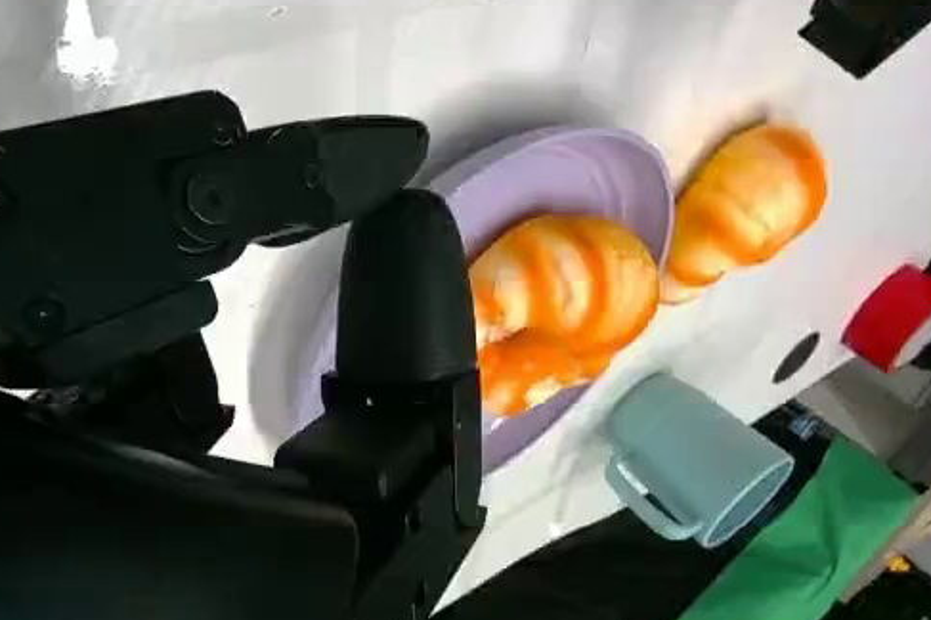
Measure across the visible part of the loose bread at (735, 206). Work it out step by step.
Actual span ≈ 5.9 cm
Endpoints: (699, 162), (774, 254)
Span in pixels = √((774 − 699)² + (254 − 162)²) = 119 px
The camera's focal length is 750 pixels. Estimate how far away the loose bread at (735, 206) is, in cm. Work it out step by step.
Distance from the camera = focal length × actual span / span in pixels = 750 × 5.9 / 119 = 37.2 cm
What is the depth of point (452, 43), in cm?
23.8
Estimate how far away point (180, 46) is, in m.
0.190
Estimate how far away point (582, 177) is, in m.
0.300
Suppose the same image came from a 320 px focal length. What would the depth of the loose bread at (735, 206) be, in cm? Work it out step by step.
Distance from the camera = focal length × actual span / span in pixels = 320 × 5.9 / 119 = 15.9 cm
